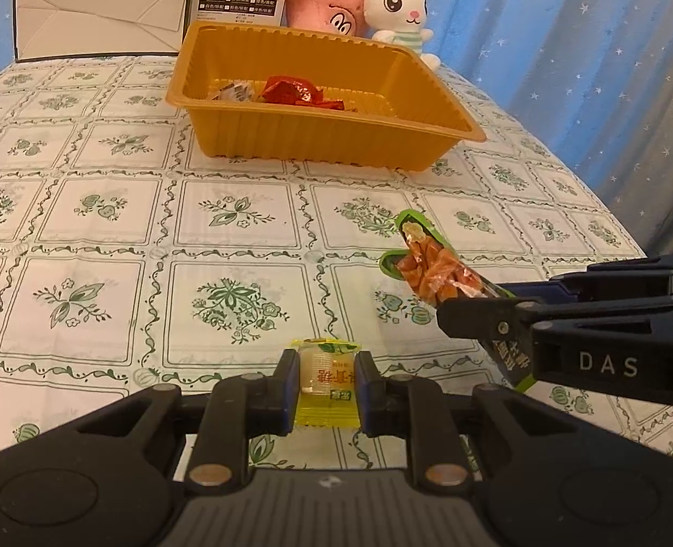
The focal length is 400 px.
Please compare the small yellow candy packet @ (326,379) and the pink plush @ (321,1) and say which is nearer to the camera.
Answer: The small yellow candy packet.
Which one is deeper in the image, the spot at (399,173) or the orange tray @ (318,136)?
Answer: The spot at (399,173).
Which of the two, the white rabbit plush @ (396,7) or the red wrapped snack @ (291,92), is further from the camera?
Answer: The white rabbit plush.
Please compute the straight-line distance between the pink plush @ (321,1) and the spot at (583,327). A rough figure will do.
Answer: 57 cm.
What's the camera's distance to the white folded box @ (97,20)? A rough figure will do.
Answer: 40 cm.
